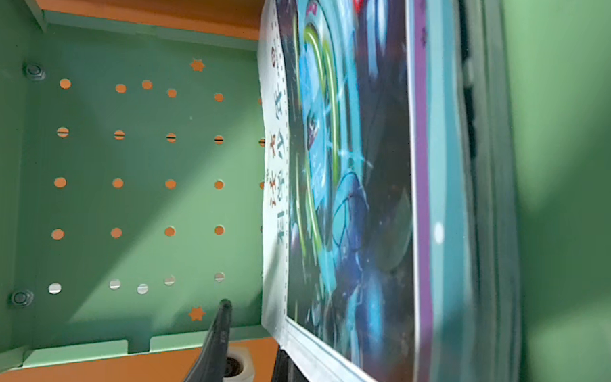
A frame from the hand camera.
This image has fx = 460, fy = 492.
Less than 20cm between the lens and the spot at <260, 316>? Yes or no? no
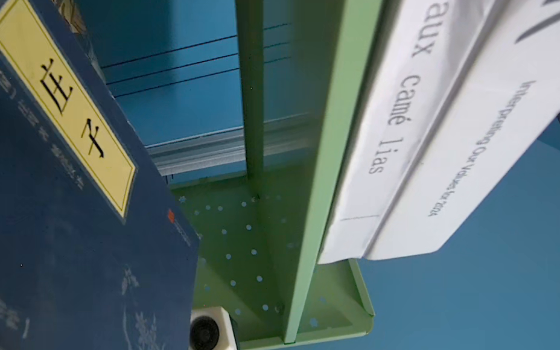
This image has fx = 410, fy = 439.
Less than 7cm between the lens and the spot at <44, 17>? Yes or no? no
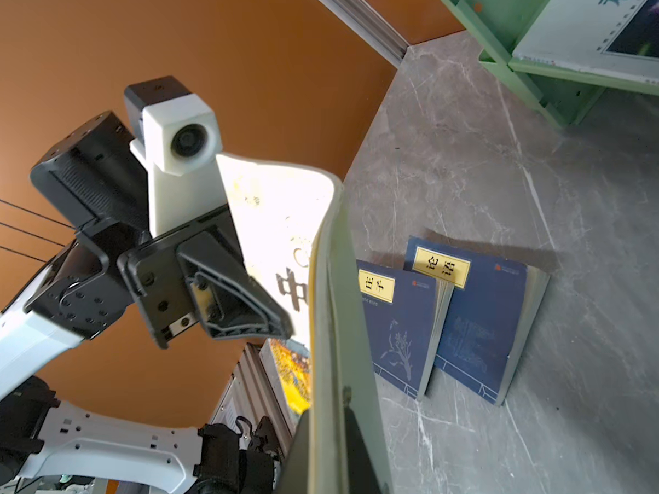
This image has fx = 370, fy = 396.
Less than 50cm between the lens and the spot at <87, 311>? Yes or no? yes
